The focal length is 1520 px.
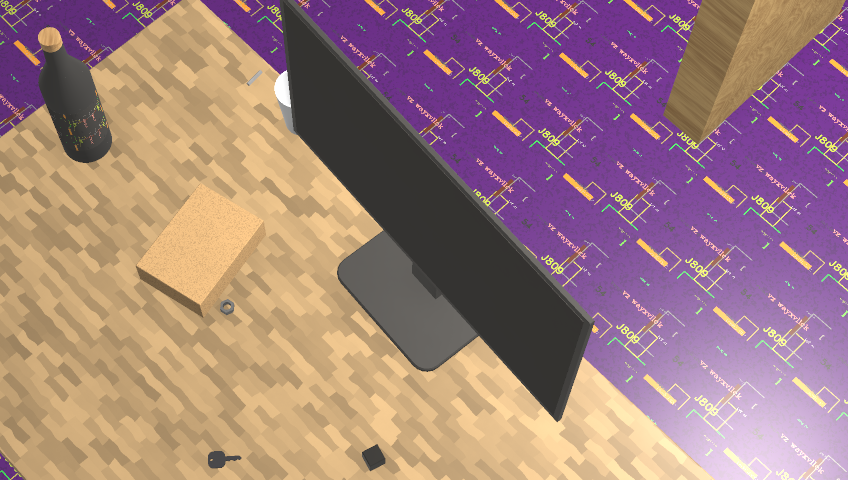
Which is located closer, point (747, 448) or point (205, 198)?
point (205, 198)

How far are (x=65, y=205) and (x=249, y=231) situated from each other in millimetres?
298

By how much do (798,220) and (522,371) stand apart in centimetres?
121.4

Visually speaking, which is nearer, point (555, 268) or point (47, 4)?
point (555, 268)

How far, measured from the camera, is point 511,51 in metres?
3.252

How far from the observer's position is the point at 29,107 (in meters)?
3.165

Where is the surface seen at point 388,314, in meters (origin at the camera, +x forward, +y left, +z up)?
(2.239, 0.052, -0.110)

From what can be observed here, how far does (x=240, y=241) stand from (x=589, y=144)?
1128 mm

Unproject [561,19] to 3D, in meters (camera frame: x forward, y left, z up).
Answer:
(3.289, -0.298, 0.478)

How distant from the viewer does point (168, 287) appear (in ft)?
7.258

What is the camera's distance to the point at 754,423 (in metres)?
2.915

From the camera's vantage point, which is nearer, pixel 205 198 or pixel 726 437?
pixel 205 198

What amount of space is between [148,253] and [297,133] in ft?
0.931

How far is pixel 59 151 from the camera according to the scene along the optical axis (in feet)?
7.709

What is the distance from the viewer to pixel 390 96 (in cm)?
319.8

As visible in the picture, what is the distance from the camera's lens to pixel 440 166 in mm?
1853

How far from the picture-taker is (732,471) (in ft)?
9.429
